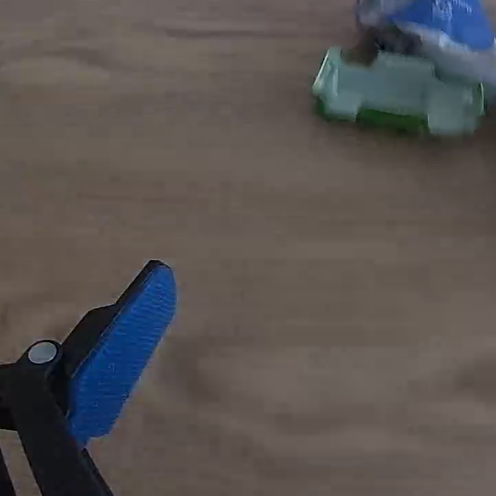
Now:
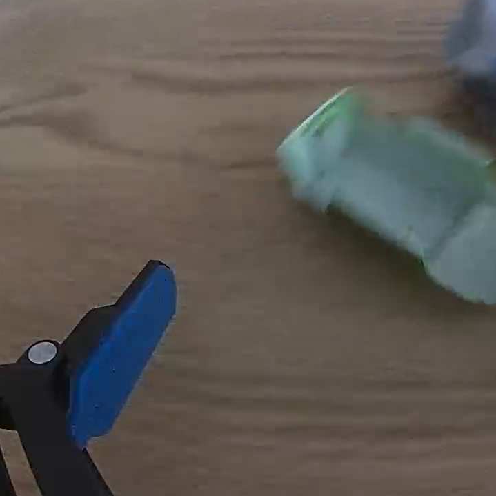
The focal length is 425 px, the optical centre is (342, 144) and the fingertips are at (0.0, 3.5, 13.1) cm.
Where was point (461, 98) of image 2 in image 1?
[367, 40]
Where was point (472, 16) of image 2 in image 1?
out of view
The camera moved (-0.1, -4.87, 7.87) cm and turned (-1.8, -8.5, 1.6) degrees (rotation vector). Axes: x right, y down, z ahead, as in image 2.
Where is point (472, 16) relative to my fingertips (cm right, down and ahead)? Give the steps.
In image 1: out of view, so can't triangulate
Depth ≈ 14.1 cm
Right of the camera ≈ 4.6 cm
Down from the camera ≈ -4.5 cm
From the fingertips = (right, down, depth) − fingertips = (4.6, -4.5, 14.1) − (0.0, 3.5, 13.1) = (4.6, -8.0, 1.0) cm
Between the fingers? no
